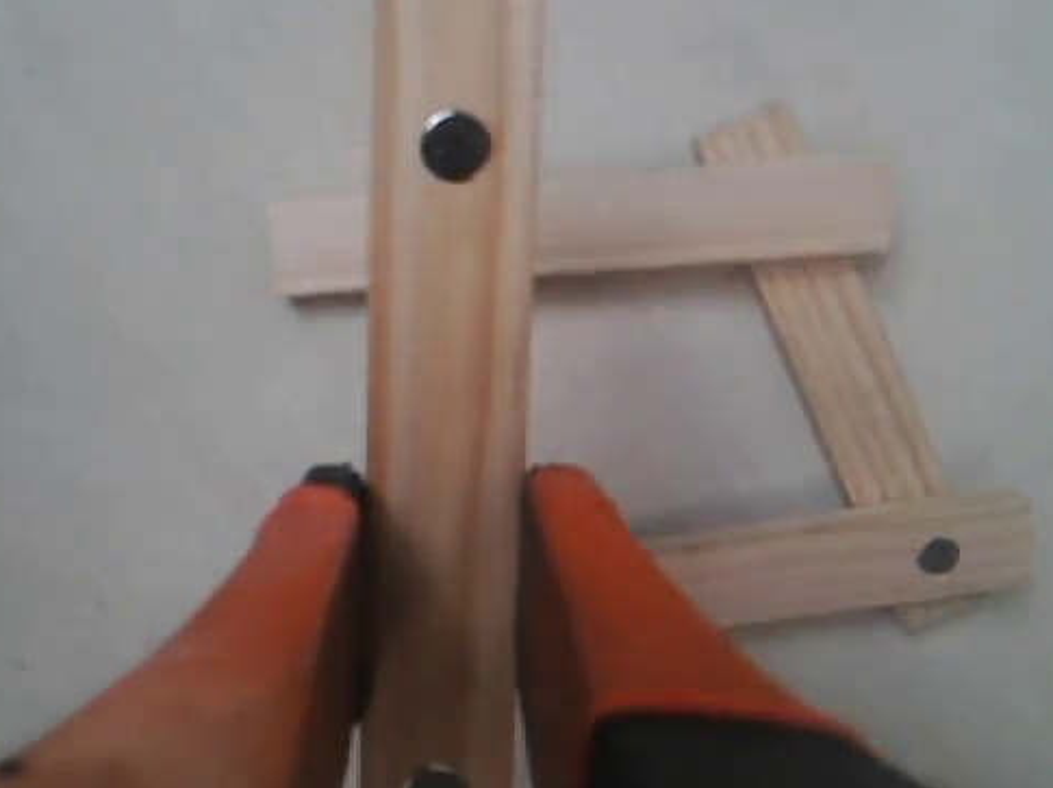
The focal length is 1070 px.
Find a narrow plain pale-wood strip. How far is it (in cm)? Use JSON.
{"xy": [849, 561], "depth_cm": 20.8}
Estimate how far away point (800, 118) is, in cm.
20.3
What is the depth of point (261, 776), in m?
0.062
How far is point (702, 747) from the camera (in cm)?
5.9
